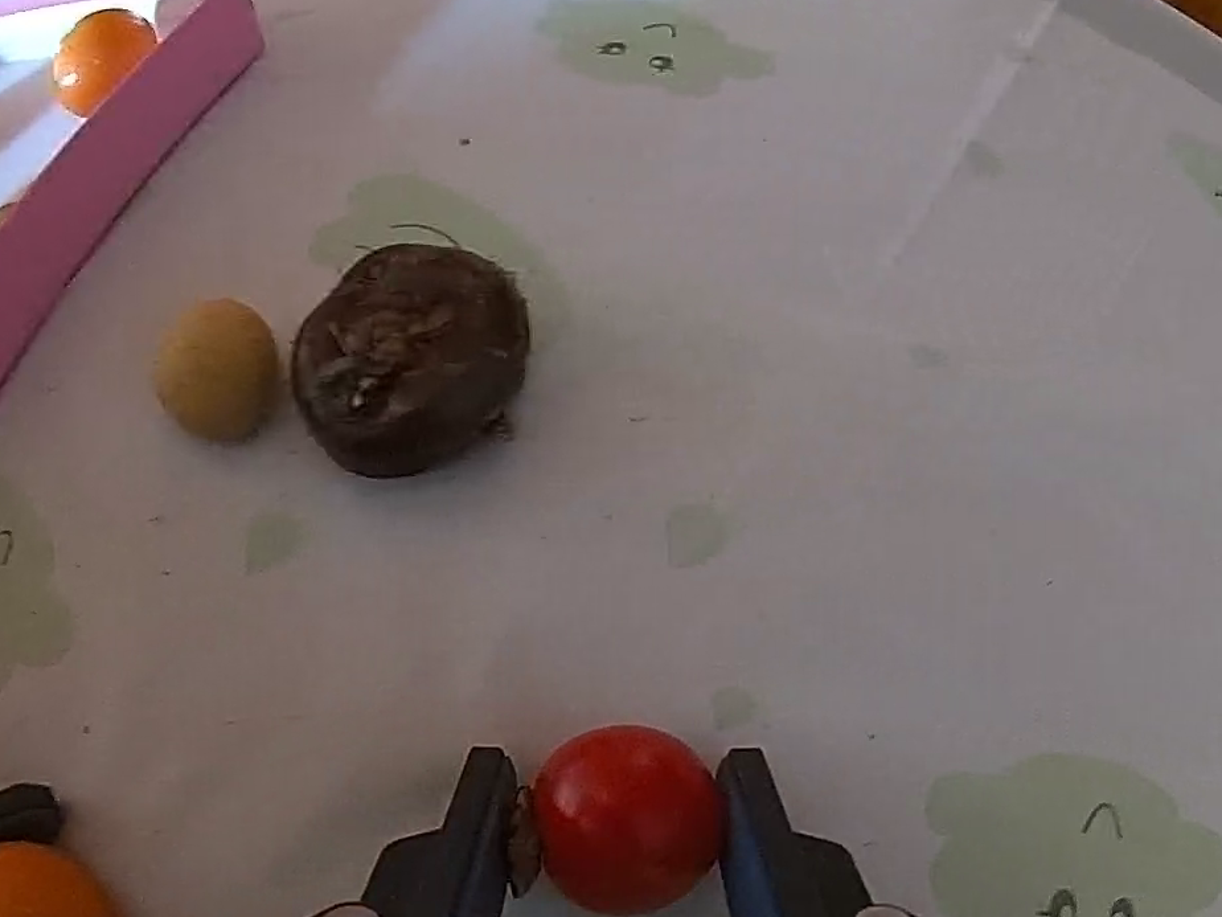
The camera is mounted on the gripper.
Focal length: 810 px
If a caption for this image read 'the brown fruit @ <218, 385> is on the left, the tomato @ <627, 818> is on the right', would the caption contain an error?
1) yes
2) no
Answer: 2
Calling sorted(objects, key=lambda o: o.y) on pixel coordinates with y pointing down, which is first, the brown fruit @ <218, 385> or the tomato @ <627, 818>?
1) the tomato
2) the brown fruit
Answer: 2
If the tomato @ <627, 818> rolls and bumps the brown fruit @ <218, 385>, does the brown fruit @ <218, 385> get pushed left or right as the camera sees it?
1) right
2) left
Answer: 2
